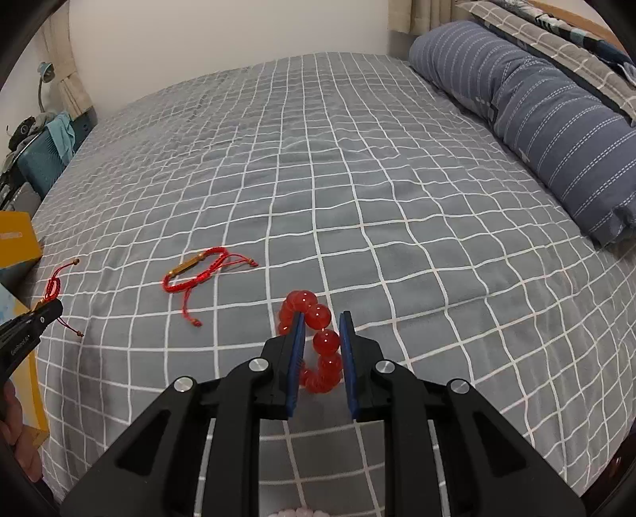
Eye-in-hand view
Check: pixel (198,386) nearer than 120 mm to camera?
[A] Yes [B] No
A
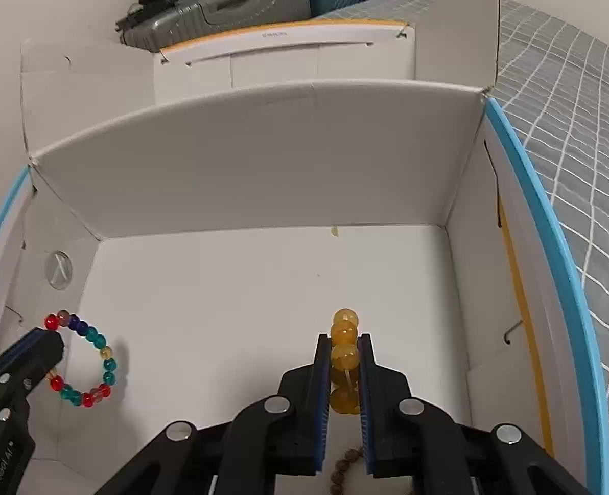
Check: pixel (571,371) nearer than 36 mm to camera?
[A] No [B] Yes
A
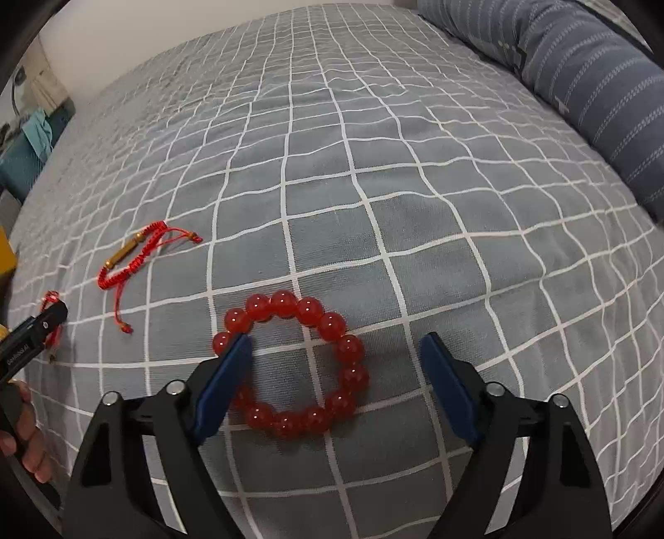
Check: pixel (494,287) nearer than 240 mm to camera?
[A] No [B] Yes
B
